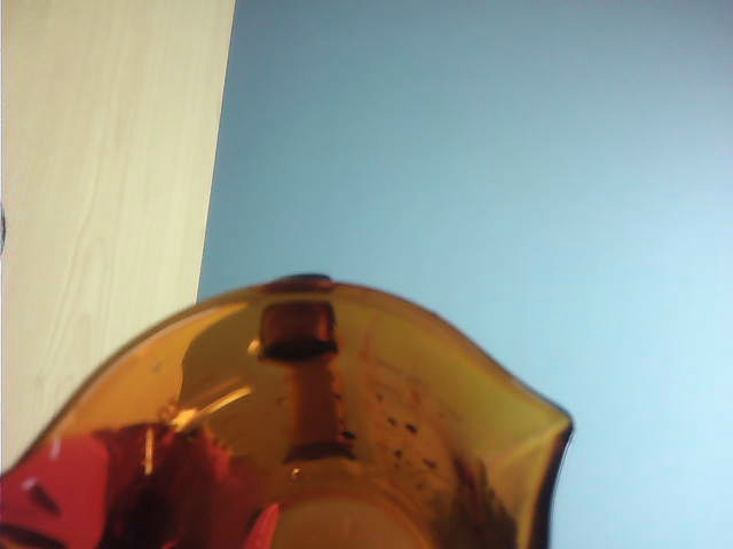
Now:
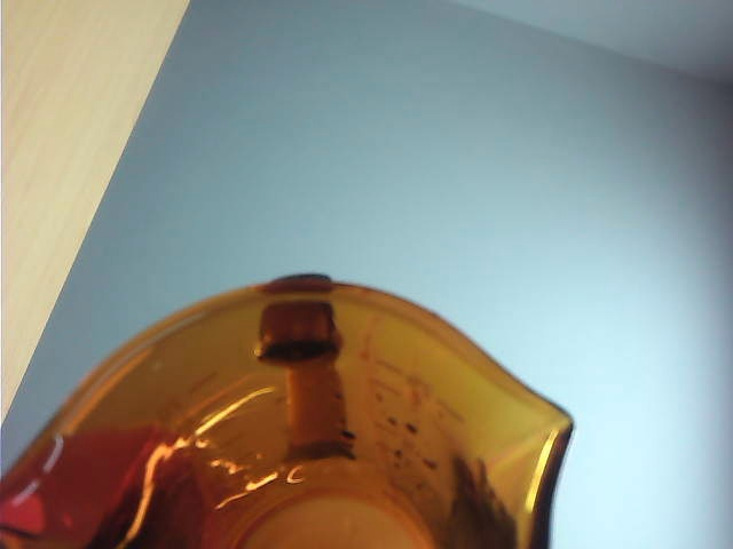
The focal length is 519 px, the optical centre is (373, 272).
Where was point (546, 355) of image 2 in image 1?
[688, 247]
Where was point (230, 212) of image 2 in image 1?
[324, 180]
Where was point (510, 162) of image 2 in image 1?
[603, 48]
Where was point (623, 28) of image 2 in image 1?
out of view
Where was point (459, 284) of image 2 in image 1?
[572, 194]
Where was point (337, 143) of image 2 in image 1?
[410, 82]
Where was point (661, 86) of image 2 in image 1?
out of view
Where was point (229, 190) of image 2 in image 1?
[318, 159]
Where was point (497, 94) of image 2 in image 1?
out of view
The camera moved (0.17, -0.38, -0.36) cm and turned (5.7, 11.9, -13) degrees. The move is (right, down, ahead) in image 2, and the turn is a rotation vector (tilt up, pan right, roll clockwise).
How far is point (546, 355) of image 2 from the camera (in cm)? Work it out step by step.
In image 1: (688, 247)
Lens distortion: small
Without the rotation = (688, 247) rotated by (-5.7, -11.9, 13) degrees = (550, 352)
Parallax in x = 550 − 546 = 4 px, too small to triangulate
Estimated depth ≈ 67.8 cm
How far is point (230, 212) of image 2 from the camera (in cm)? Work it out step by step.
In image 1: (324, 180)
Lens distortion: small
Without the rotation = (324, 180) rotated by (-5.7, -11.9, 13) degrees = (231, 209)
Parallax in y = 209 − 212 = -3 px, too small to triangulate
Estimated depth ≈ 65.2 cm
